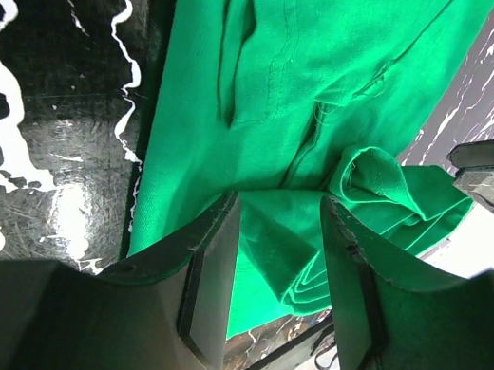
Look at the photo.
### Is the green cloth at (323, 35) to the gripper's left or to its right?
right

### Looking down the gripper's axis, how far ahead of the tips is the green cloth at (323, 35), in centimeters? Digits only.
5.2

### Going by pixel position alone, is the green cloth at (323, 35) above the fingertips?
yes

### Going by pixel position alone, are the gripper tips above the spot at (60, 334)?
yes

